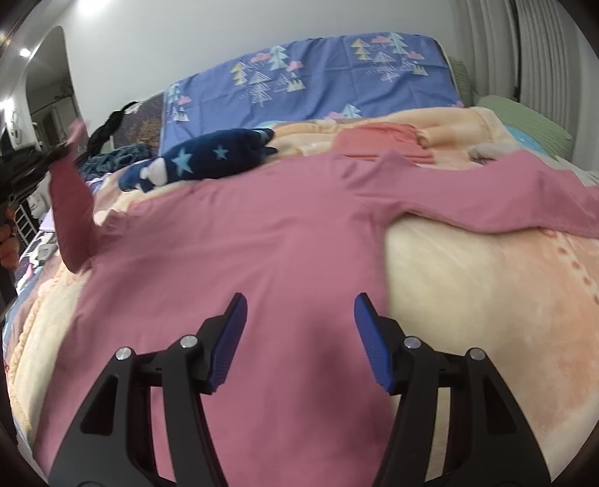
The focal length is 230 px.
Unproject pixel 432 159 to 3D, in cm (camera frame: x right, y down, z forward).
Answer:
(20.4, -12.7, 29.9)

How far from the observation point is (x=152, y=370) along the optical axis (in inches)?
2.46

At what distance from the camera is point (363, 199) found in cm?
22.9

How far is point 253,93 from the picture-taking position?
879mm

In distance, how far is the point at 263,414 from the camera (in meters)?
0.112

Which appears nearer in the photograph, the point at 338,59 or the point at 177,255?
the point at 177,255

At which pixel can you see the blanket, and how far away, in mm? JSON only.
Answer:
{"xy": [469, 284], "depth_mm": 142}

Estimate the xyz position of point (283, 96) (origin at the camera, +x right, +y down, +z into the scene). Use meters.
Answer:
(-0.071, -0.639, 0.870)

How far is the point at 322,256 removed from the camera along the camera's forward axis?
0.195 metres

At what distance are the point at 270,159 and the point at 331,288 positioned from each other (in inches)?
13.34

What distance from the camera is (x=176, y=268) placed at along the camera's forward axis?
0.746ft

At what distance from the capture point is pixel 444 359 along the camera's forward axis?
0.069 m

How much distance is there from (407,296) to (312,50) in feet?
3.652

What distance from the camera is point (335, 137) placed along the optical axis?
527 mm

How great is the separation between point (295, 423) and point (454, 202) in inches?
9.14

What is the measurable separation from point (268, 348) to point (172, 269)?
0.147m

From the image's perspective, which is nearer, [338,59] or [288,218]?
[288,218]

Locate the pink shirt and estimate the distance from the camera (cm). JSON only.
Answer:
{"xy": [238, 239], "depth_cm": 24.2}
